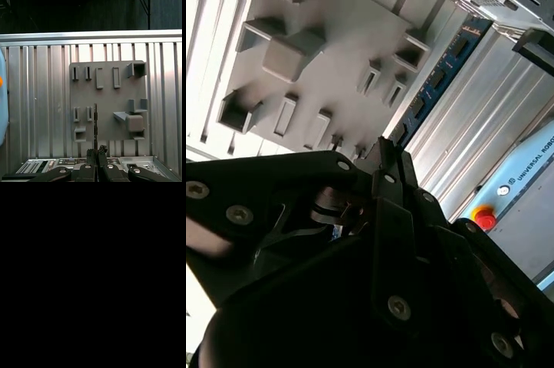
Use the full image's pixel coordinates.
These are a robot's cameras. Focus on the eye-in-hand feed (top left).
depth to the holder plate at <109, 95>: 41 centimeters
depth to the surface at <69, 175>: 10 centimeters
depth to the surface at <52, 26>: 127 centimeters
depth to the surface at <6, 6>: 108 centimeters
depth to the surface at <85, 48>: 43 centimeters
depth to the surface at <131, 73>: 39 centimeters
